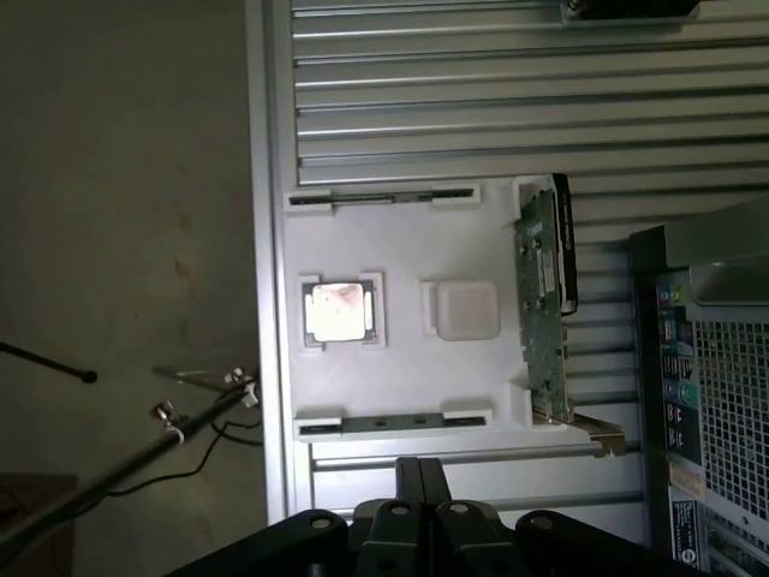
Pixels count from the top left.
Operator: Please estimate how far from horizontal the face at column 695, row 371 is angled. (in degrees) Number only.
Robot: 89
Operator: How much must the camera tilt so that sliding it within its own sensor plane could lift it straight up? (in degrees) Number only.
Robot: 88
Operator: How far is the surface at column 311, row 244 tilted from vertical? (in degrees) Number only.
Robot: 89
